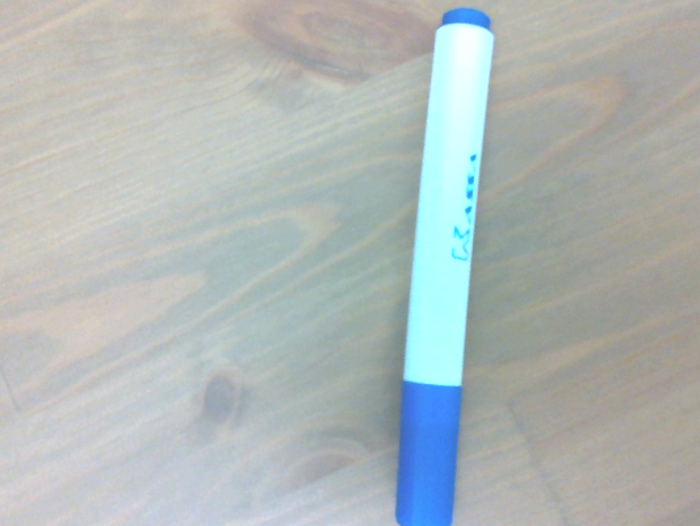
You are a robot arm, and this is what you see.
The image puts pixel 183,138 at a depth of 23 cm.
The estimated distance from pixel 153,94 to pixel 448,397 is 12 cm.
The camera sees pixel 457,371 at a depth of 21 cm.
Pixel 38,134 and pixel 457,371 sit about 13 cm from each other.
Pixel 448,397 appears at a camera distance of 21 cm.
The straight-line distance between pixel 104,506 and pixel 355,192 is 11 cm.
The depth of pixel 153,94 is 23 cm.
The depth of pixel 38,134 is 23 cm.
